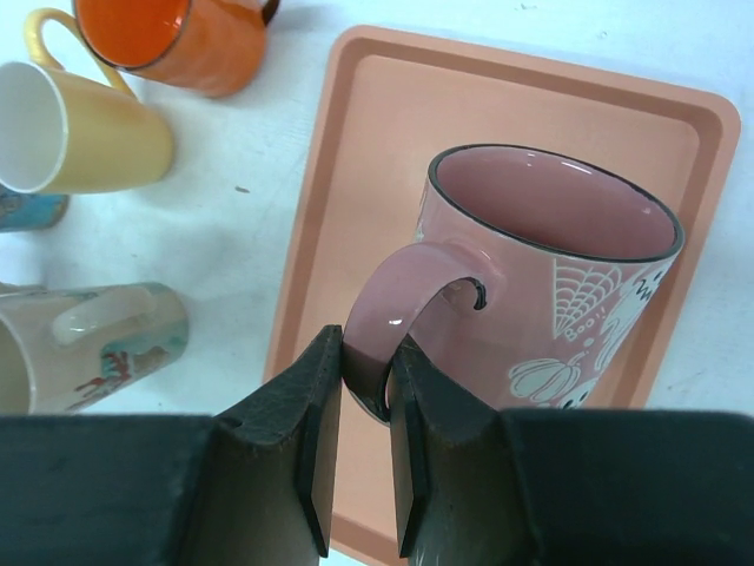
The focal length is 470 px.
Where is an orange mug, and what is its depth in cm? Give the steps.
Pixel: (203, 46)
Endpoints: (90, 48), (264, 48)
Apparent size = 264 - 90 = 174 px
Physical size ≈ 10.8 cm
Depth = focal length × physical size / apparent size = 470 × 10.8 / 174 = 29.2 cm
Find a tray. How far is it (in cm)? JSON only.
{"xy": [407, 97], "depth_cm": 29.3}
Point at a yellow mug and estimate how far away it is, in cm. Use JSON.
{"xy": [77, 135], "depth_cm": 28.0}
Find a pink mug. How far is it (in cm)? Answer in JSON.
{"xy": [540, 254], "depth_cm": 12.6}
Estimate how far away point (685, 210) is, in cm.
24.6
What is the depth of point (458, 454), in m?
0.043
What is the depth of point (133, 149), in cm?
32.6
